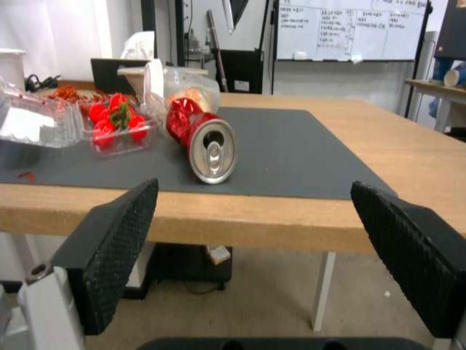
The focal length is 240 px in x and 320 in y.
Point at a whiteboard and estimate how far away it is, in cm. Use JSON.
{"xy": [316, 29], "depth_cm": 235.2}
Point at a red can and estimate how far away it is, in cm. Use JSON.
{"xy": [208, 137], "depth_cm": 24.8}
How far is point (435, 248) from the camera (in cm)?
7.2
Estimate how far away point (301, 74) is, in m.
2.760
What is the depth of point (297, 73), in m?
2.757
